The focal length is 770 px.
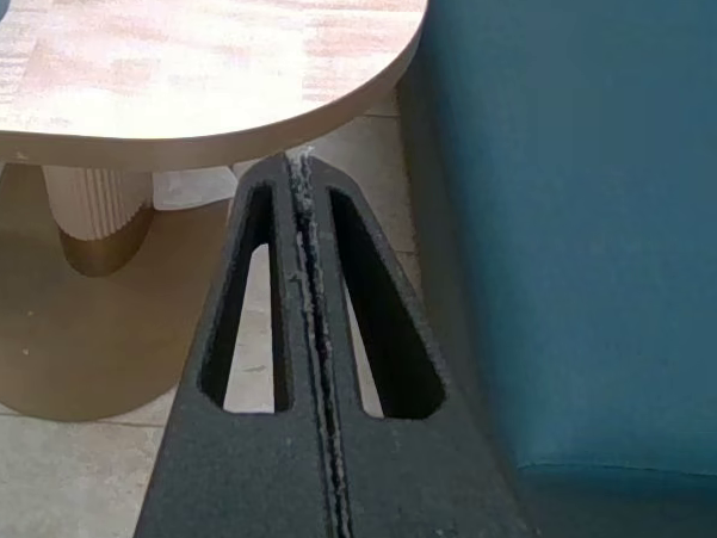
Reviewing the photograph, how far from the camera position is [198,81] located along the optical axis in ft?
1.139

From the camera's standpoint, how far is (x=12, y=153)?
319 millimetres

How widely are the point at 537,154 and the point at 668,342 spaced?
225 millimetres

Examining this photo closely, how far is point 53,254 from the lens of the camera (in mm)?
1148

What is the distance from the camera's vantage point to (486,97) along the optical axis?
0.860 meters

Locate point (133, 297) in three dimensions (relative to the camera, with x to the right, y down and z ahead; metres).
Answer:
(-0.342, 0.044, 1.129)

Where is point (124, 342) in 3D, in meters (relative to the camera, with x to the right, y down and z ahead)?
(-0.339, 0.107, 1.081)

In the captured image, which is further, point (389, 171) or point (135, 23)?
point (389, 171)

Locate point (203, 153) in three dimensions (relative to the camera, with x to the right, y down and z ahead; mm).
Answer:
(-69, -51, 333)

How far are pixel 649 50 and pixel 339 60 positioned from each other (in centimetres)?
68.5

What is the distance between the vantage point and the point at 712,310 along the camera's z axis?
2.351ft

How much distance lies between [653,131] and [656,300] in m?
0.226

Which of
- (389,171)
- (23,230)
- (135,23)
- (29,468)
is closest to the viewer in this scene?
(135,23)

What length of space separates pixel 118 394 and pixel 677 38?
83.6cm

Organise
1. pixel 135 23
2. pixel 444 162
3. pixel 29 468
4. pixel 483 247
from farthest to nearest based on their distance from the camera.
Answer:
pixel 29 468
pixel 444 162
pixel 483 247
pixel 135 23

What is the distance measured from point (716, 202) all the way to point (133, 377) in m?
0.735

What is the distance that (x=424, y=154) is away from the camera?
0.971m

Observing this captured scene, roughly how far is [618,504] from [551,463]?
0.073 meters

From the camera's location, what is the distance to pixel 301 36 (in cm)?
38.0

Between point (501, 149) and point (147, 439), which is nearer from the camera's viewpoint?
point (501, 149)

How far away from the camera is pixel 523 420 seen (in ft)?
2.146

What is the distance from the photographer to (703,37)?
3.204 feet

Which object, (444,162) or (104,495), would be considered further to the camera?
(104,495)
